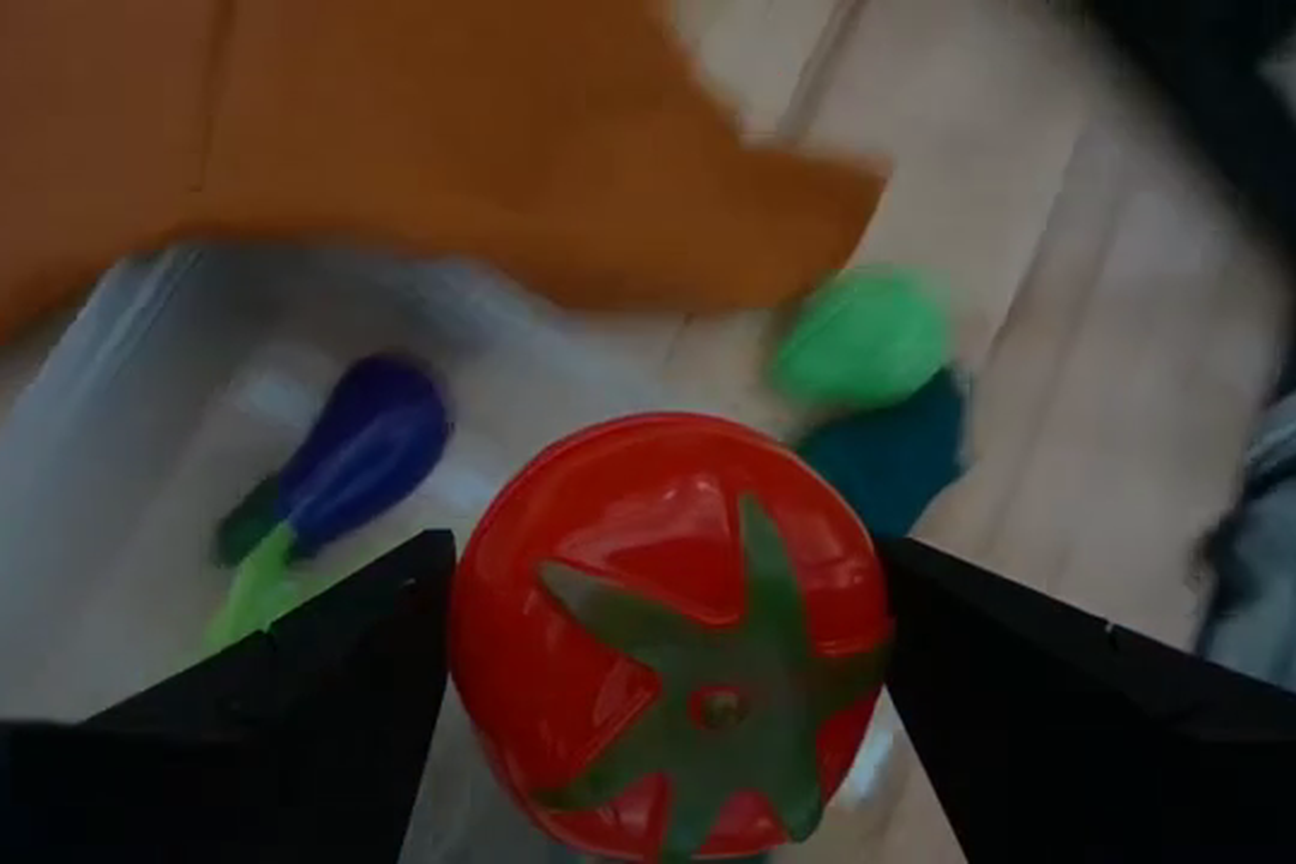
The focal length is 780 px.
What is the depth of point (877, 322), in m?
0.270
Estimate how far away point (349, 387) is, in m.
0.210
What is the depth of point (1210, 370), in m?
0.428
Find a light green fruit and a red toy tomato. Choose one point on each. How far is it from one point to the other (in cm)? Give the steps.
Light green fruit: pixel (860, 356), depth ≈ 27.3 cm
Red toy tomato: pixel (673, 620), depth ≈ 8.0 cm
Difference across the image ≈ 9.9 cm
Depth difference = 27.3 - 8.0 = 19.3 cm
Total distance = √(difference across the image² + depth difference²) = √(9.9² + 19.3²) = 21.7 cm
